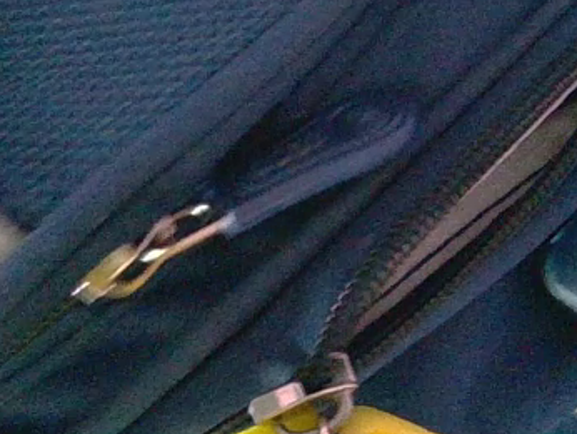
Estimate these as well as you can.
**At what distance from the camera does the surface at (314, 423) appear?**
approx. 8.4cm

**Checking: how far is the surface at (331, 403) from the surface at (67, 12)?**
approx. 7.7cm

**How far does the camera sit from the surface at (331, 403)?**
approx. 8.7cm

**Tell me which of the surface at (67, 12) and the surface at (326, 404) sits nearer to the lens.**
the surface at (326, 404)

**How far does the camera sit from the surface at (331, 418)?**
approx. 8.6cm

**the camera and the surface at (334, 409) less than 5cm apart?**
no

